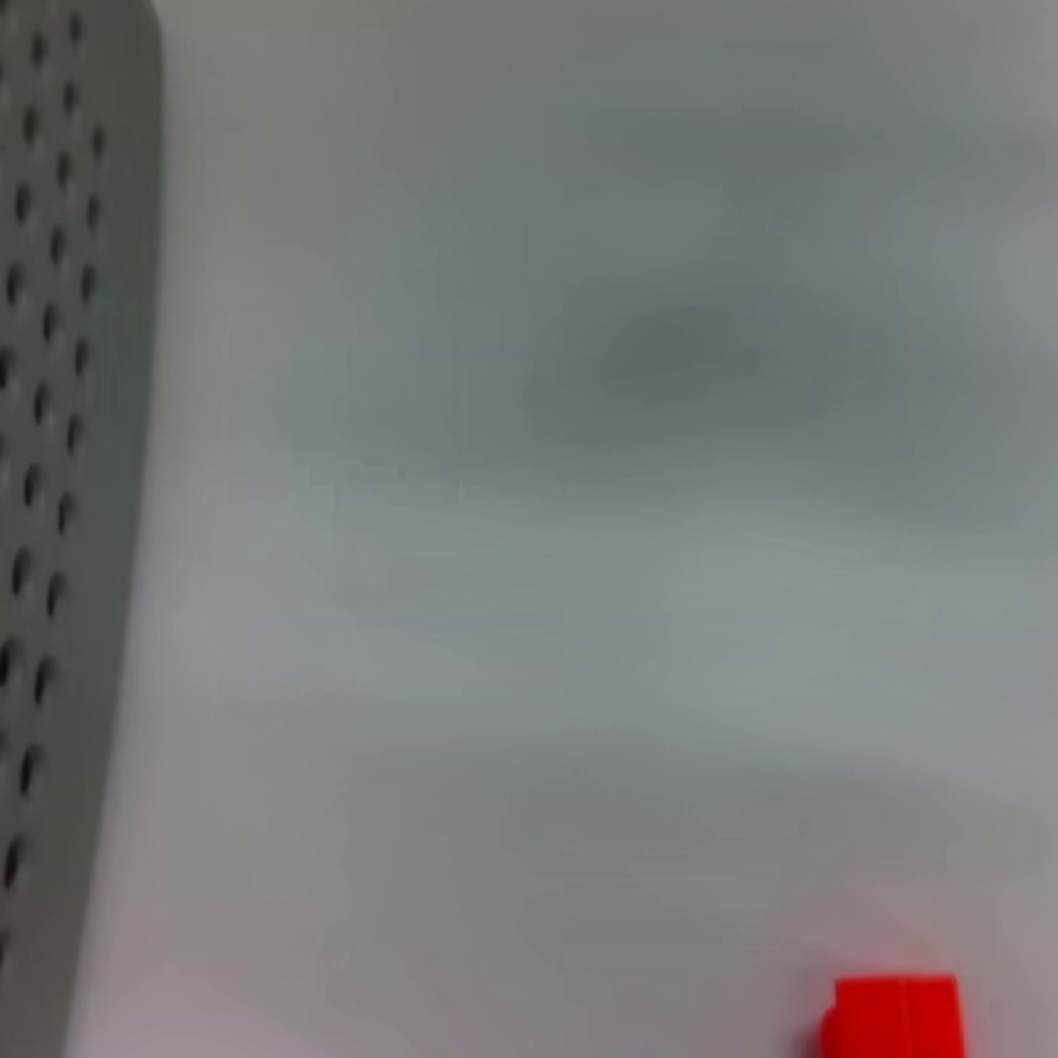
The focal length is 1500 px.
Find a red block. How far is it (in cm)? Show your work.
Position in the image: (891, 1022)
Opposite edges: (824, 1015), (962, 1015)
Span in the image = 962 - 824 = 138 px
Physical span ≈ 1.7 cm
Depth = focal length · physical span / span in the image = 1500 · 1.7 / 138 = 18.5 cm
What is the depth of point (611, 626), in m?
0.214
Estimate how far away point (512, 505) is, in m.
0.221
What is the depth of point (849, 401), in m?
0.223
